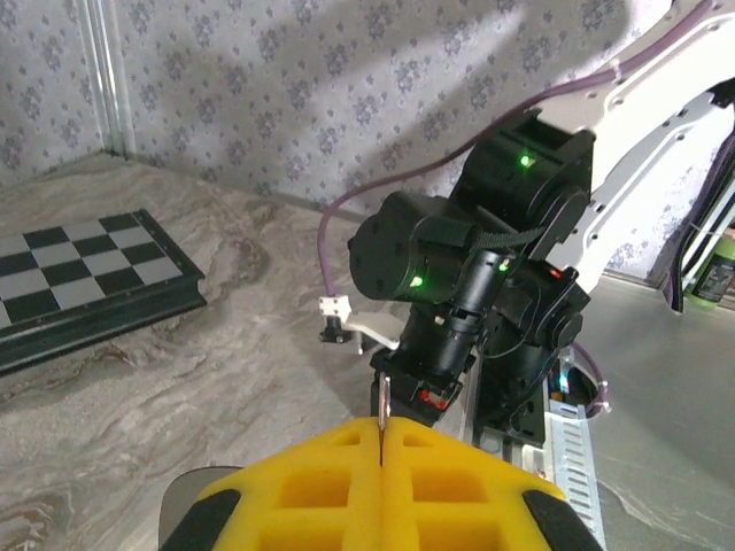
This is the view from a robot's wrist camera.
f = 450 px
**What is the depth value of the spot at column 511, row 473?**
About 6.8 cm.

**dist the spot at column 511, row 473 to the spot at column 288, row 418?**
About 38.3 cm.

**Need the farther of the spot at column 288, row 418 and the spot at column 481, row 271 from the camera.**
The spot at column 288, row 418.

**I need to know: is the spot at column 335, row 397 over 73 cm from the camera? Write 1 for yes and 0 for no.**
0

**What's the camera depth reading for the spot at column 36, row 255?**
About 49.1 cm.

**what depth is the spot at column 191, row 379 at**
About 44.1 cm.

**How much distance separates the camera from the spot at column 677, row 361?**
About 58.4 cm.

